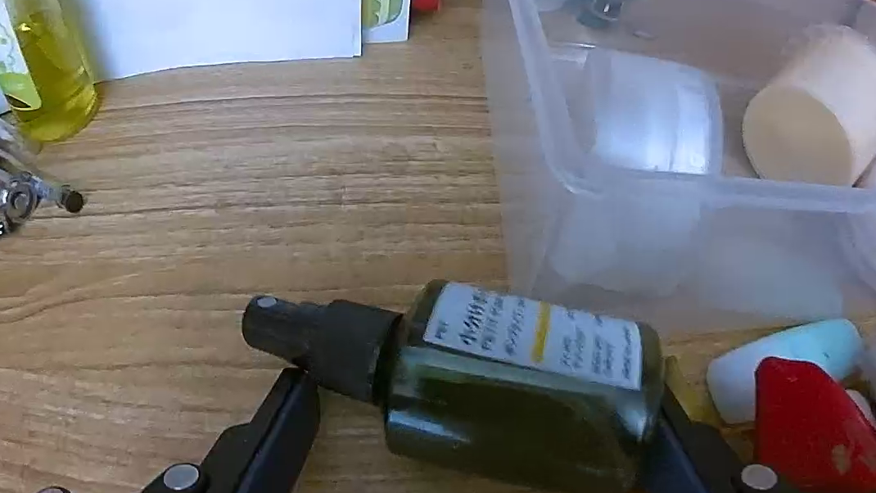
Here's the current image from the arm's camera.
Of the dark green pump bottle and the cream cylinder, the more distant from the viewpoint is the cream cylinder.
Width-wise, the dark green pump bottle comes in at 3.7cm.
